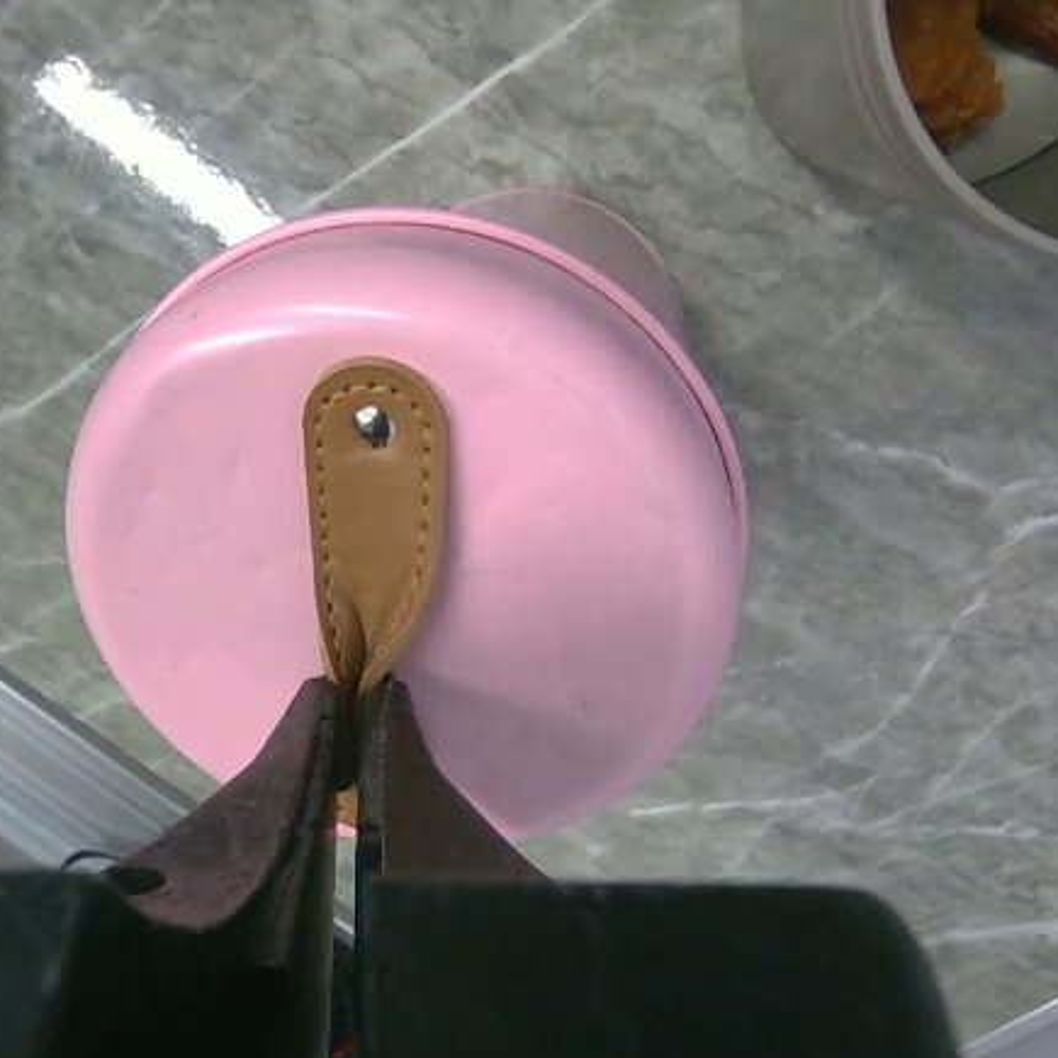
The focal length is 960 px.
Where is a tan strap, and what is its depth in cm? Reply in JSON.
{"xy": [373, 499], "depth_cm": 13.1}
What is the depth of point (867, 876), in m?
0.395
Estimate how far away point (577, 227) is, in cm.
28.5
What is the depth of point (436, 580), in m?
0.136
